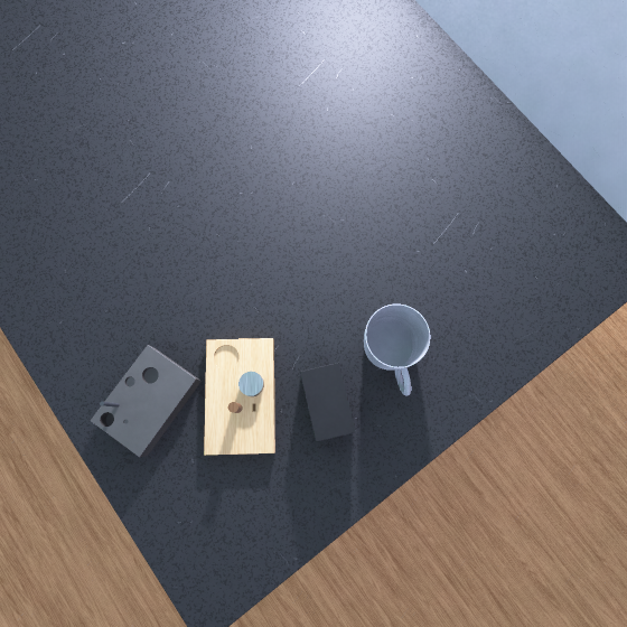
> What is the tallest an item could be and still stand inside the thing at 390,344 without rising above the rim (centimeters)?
9.1
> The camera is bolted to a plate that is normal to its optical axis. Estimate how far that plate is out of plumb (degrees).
77
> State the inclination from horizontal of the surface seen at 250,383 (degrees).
0
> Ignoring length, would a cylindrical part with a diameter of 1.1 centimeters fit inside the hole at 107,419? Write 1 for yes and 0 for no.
1
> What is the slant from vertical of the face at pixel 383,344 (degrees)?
90
